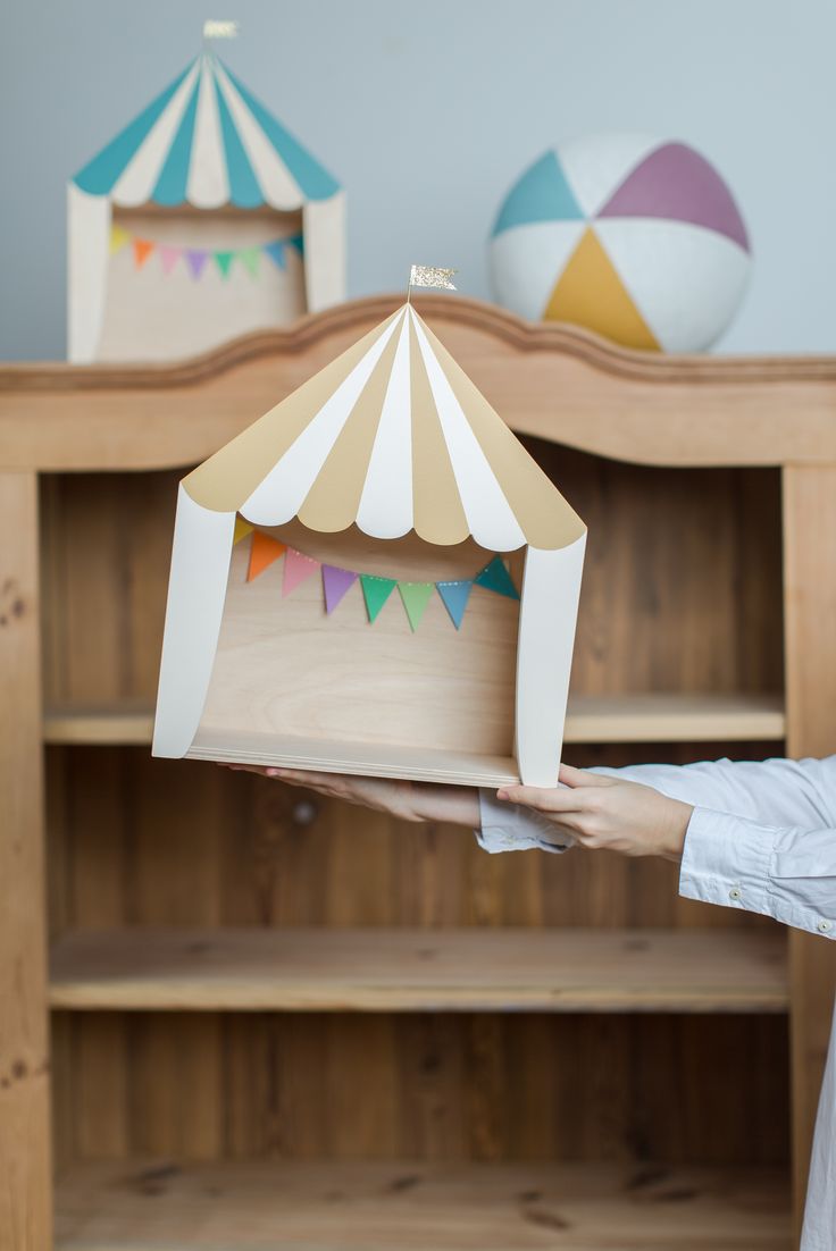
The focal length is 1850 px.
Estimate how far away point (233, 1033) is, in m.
2.442
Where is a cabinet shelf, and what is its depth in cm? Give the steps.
Location: (579, 720)
Edge pixels: (44, 724), (785, 720)
Apparent span = sqrt((785 - 44)^2 + (724 - 720)^2) = 741 px
Actual span: about 83.7 cm
Depth = focal length * actual span / apparent span = 1850 * 83.7 / 741 = 209.0 cm
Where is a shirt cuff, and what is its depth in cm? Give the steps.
Location: (727, 861)
Edge pixels: (693, 809), (765, 912)
Apparent span = sqrt((765 - 693)^2 + (912 - 809)^2) = 126 px
Actual span: about 11.4 cm
Depth = focal length * actual span / apparent span = 1850 * 11.4 / 126 = 167.4 cm
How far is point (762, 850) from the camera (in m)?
1.673
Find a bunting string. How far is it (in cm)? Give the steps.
Location: (370, 581)
Edge pixels: (233, 539), (518, 597)
Apparent span = sqrt((518 - 233)^2 + (597 - 539)^2) = 291 px
Actual span: about 28.4 cm
Depth = focal length * actual span / apparent span = 1850 * 28.4 / 291 = 180.5 cm
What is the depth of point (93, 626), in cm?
242.0
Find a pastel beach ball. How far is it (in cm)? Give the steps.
Location: (623, 242)
Edge pixels: (496, 219), (750, 267)
Apparent span = sqrt((750 - 496)^2 + (267 - 219)^2) = 258 px
Actual span: about 28.3 cm
Depth = focal length * actual span / apparent span = 1850 * 28.3 / 258 = 202.9 cm
